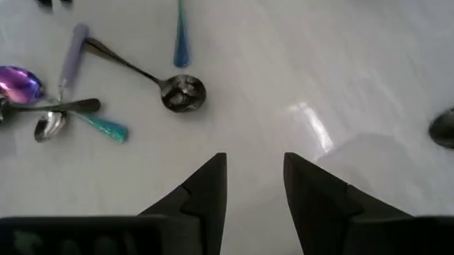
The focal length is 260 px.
Scanning the gripper left-to-right across the camera view, does it line up with the teal handle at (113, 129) after or before crossing where it is now? before
To bring the teal handle to the middle of the view, should the viewport pan left or right? left
